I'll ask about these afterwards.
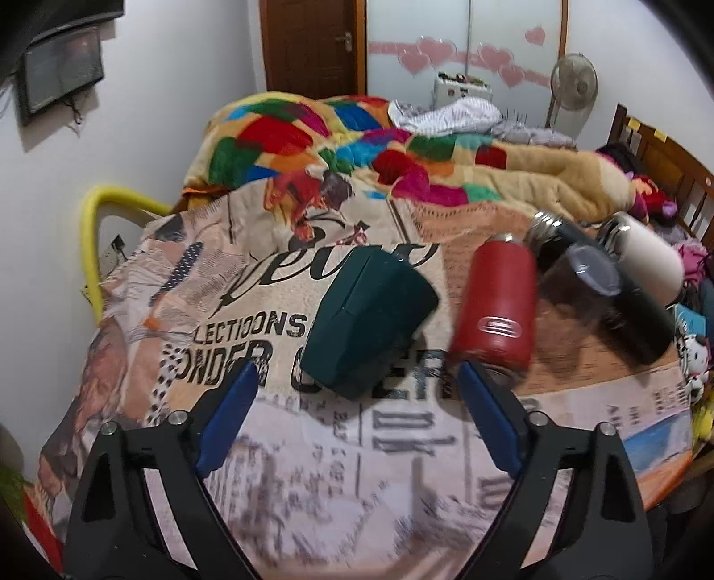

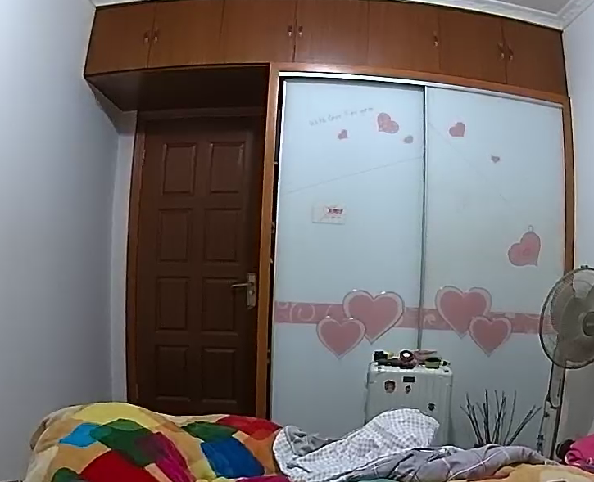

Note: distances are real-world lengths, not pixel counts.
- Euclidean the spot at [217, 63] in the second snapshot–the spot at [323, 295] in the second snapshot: 129 cm
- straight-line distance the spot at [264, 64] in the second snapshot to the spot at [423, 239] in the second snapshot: 118 cm
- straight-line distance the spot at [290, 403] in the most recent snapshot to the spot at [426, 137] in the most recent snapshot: 147 cm
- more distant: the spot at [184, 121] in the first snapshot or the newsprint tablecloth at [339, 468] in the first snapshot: the spot at [184, 121] in the first snapshot
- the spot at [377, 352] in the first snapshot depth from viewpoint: 16 cm
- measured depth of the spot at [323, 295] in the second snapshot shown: 238 cm
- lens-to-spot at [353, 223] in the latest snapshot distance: 240 cm
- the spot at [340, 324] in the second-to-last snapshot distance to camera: 16 cm
